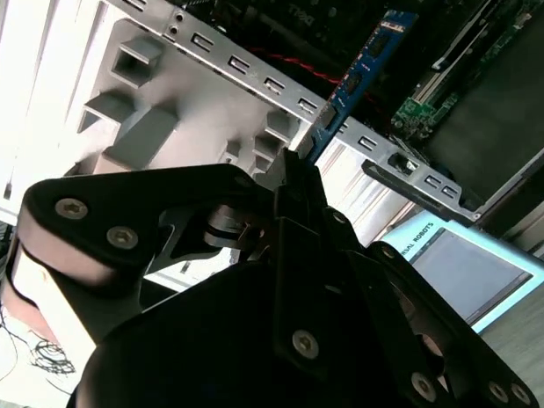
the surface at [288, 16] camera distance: 0.312m
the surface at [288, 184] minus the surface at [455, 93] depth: -0.215m
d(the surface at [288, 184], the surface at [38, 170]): 0.396m
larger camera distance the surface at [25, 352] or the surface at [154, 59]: the surface at [25, 352]
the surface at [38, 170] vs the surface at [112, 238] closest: the surface at [112, 238]
